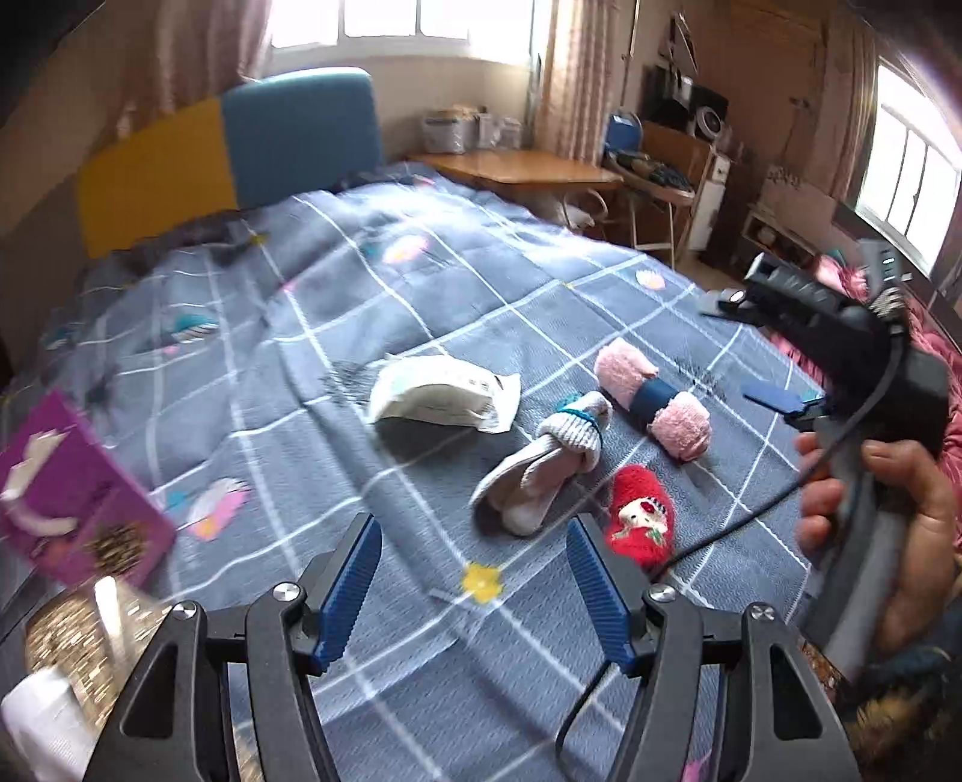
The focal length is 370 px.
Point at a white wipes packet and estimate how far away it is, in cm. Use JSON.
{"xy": [436, 389], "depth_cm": 27.8}
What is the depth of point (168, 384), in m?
0.330
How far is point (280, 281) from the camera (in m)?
0.440
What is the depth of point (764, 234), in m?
1.610
